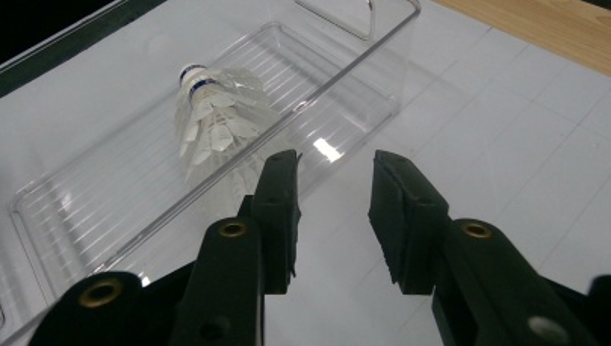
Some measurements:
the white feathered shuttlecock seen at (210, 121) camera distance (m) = 0.175
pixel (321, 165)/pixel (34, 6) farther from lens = pixel (34, 6)
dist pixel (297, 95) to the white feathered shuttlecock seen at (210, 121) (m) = 0.094
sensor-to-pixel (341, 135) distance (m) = 0.229
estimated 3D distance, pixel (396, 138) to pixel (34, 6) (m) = 0.379
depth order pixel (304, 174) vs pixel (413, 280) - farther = pixel (304, 174)
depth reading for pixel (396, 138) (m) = 0.222
